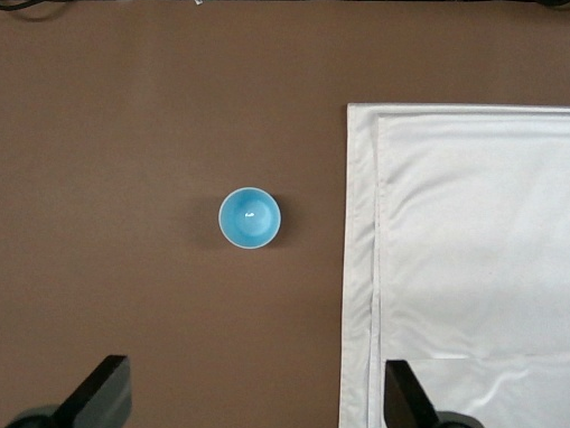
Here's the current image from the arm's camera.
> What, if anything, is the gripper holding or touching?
The gripper does not appear to be holding or touching anything.
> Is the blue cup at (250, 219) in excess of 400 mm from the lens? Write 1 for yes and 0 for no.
1
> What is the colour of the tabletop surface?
The tabletop surface is brown.
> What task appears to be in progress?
No task is clearly under way, although the open gripper may be about to handle one of the items on the table.
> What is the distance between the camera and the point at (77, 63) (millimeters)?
627 mm.
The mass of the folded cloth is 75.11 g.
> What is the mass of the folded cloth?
The mass of the folded cloth is 75.11 g.
